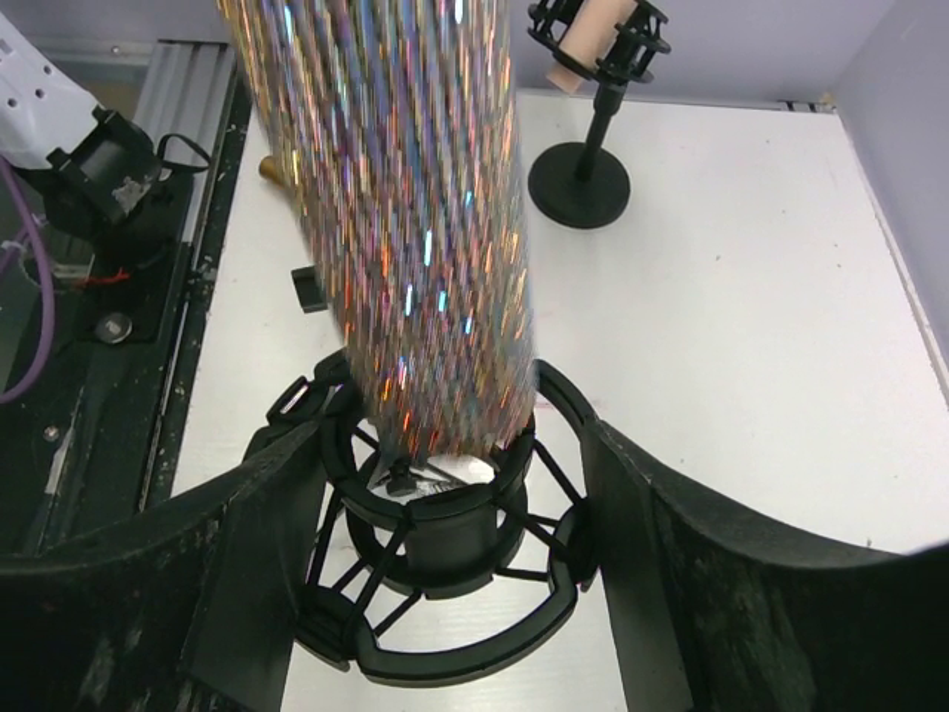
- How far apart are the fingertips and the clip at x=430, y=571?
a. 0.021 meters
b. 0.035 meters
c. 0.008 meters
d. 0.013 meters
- b
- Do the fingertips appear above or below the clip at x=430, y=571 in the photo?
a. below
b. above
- b
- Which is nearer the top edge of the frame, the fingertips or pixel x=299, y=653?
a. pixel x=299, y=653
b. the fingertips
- b
